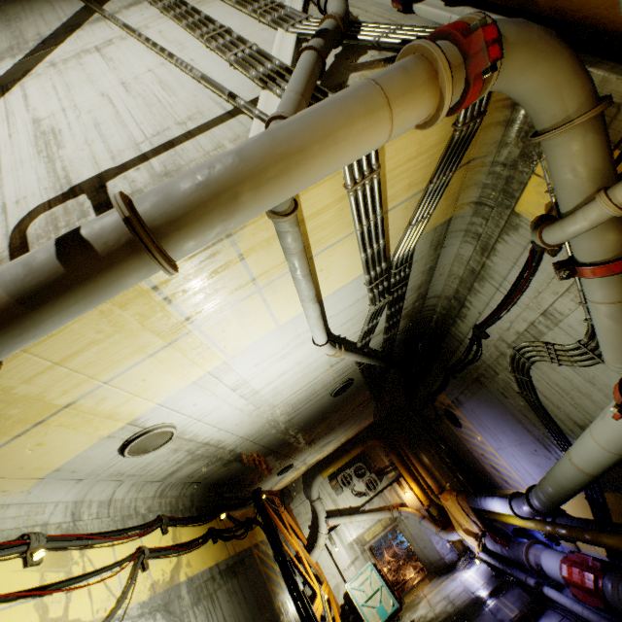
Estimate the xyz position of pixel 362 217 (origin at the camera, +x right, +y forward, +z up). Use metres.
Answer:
(0.63, 3.79, 1.14)

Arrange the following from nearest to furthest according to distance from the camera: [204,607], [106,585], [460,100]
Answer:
1. [460,100]
2. [106,585]
3. [204,607]

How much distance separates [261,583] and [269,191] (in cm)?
1121

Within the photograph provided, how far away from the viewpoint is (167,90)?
409 cm

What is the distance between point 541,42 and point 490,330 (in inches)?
214

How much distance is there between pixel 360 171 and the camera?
3197mm

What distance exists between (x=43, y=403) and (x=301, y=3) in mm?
6309

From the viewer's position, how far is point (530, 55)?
8.67 ft

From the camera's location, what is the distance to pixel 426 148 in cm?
373

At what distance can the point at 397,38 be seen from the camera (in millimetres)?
3545

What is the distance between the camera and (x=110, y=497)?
5.55 metres

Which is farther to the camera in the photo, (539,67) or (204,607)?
(204,607)

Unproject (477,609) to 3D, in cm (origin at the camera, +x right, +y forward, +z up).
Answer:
(542, 1011, -971)

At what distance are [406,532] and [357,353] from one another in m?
14.3

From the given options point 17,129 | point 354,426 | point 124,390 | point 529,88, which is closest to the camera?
point 529,88

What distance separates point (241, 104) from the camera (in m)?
3.38

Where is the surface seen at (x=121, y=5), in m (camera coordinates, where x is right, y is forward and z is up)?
(-3.80, 6.25, 6.15)

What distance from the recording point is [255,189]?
2.19 m

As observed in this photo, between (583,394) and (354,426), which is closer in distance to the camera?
(583,394)

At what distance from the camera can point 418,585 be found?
15.0m

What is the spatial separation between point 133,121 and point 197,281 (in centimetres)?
232

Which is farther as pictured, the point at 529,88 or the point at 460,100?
the point at 529,88

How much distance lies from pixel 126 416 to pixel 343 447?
52.7 ft
